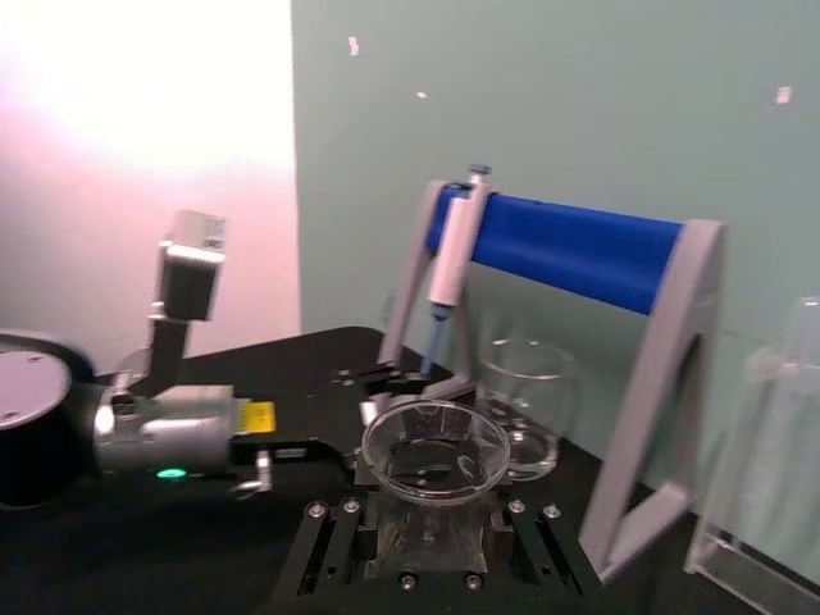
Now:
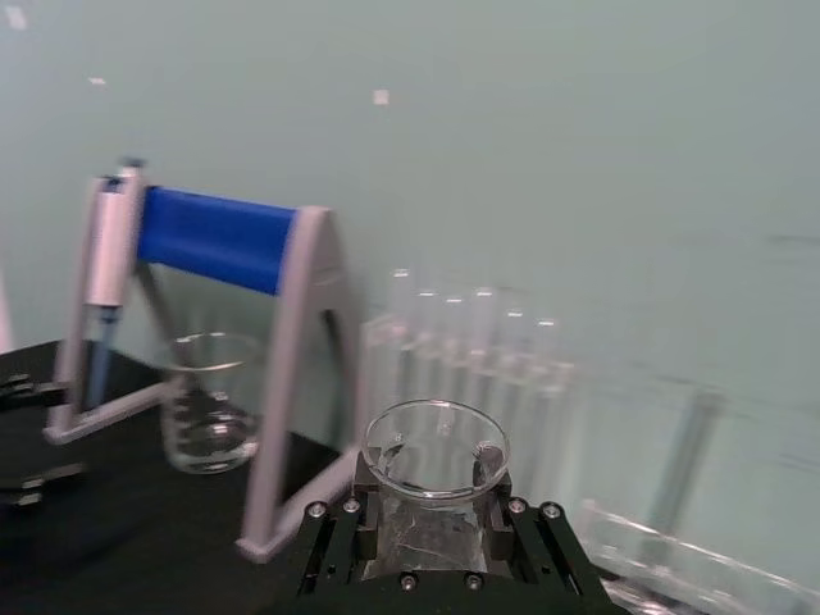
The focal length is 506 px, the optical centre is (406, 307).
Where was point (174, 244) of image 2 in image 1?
[516, 250]
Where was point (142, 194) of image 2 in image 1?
[485, 200]
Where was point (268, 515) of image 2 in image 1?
[605, 543]
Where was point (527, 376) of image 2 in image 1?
out of view
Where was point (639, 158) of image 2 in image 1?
out of view
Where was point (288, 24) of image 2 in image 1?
[660, 24]
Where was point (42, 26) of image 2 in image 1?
[380, 51]
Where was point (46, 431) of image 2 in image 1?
[361, 409]
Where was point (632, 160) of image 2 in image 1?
out of view
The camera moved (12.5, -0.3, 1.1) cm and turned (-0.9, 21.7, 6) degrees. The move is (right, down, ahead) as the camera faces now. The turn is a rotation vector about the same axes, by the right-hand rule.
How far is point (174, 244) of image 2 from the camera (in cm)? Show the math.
Match in image 1: (516, 250)
Lens distortion: small
Corrected for the turn = (516, 250) rotated by (0.9, -21.7, -6) degrees = (315, 241)
Disparity in x = 315 - 174 = 141 px
Pixels from centre = 315 - 406 = -91 px
Depth = (focal length * move right - pixels from centre * move ahead) / disparity = (506 * 12.5 - (-91) * 1.1) / 141 = (6325 - (-100.1)) / 141 = 6425.1 / 141 = 45.6 cm
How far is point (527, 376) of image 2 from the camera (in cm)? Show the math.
Match in image 1: out of view, so can't triangulate
Estimated depth ~ 34.6 cm
